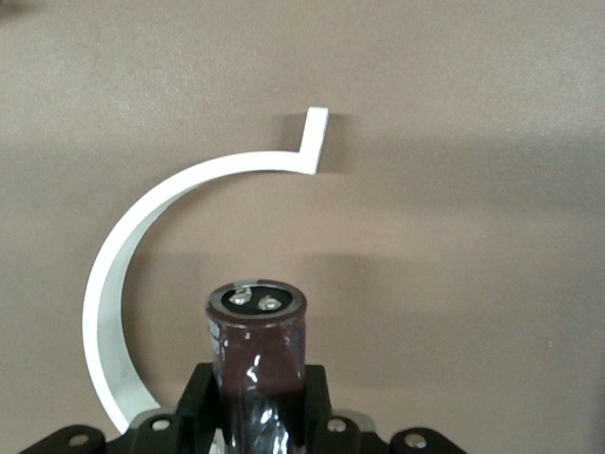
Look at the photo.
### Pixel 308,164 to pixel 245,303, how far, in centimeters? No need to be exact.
~6 centimeters

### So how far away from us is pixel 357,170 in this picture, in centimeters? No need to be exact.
~20 centimeters

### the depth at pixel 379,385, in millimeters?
~217 millimeters

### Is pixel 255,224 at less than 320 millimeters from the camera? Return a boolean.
true

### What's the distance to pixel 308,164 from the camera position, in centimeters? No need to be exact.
~17 centimeters

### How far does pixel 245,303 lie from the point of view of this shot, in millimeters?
~133 millimeters

